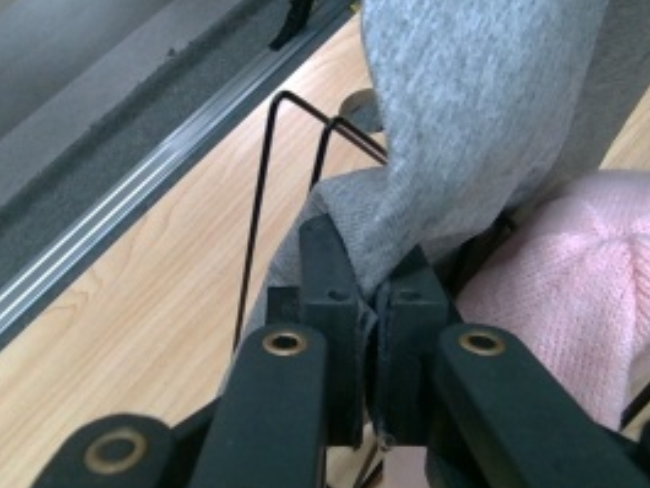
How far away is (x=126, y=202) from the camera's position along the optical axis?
1168mm

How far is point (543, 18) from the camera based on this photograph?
89mm

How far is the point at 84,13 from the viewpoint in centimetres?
154.4

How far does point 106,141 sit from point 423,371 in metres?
1.34

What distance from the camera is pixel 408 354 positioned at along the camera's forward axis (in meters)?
0.08

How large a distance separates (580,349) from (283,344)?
0.09m

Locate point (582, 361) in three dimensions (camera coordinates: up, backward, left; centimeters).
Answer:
(-2.7, -12.8, -6.0)

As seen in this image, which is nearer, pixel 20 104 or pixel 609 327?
pixel 609 327

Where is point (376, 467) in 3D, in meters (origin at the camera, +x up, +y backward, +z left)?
(-0.123, -0.298, -0.028)

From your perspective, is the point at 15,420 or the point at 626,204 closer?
the point at 626,204

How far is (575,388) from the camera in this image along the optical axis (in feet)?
0.40

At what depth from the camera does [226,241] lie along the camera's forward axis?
0.39 meters

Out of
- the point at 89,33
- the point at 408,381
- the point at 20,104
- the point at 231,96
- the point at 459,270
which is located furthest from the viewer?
the point at 89,33

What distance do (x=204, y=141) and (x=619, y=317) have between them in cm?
119.1

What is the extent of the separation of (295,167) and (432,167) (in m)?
0.33

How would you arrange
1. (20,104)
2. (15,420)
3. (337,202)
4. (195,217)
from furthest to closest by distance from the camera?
(20,104) → (195,217) → (15,420) → (337,202)

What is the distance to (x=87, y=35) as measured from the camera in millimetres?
1489

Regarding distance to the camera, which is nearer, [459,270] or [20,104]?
[459,270]

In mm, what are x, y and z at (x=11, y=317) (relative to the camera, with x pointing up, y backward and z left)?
(-151, -1060, 646)

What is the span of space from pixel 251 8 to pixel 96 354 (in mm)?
1321

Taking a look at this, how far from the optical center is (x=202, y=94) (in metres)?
1.31

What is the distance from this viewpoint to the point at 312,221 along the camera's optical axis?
11.4 cm

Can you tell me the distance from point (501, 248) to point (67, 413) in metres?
0.30
